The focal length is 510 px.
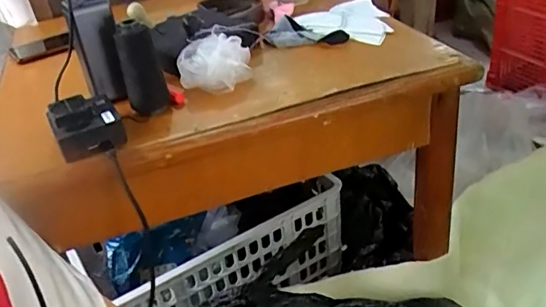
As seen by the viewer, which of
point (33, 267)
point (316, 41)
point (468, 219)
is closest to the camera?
point (33, 267)

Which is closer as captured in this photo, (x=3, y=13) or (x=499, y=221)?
(x=3, y=13)

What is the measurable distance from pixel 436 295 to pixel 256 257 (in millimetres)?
318

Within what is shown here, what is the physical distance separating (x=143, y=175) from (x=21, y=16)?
66.7 cm

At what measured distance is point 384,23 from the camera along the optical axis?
32.04 inches

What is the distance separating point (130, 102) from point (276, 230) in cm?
40.8

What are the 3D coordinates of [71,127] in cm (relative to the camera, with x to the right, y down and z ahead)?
(-22.1, -2.9, 56.1)

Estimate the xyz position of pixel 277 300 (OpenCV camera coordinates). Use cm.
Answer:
(0.6, 20.5, 71.4)

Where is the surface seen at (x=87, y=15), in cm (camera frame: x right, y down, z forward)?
(-22.6, -16.8, 62.2)

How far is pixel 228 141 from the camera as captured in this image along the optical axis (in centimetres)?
60.0

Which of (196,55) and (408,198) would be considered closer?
(196,55)

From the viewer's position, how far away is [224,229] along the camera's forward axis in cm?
96.2

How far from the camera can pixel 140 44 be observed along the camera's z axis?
586 mm

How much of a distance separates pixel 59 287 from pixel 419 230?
0.62m

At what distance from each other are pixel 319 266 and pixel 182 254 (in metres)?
0.30

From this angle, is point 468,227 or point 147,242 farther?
point 468,227

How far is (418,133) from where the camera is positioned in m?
0.67

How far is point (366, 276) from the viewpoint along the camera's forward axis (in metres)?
0.88

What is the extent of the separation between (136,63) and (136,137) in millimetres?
86

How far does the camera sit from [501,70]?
1.65 m

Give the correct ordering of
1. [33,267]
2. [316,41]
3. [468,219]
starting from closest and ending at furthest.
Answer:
[33,267] < [316,41] < [468,219]

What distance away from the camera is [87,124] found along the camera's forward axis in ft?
1.88

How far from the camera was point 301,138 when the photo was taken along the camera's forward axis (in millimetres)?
640
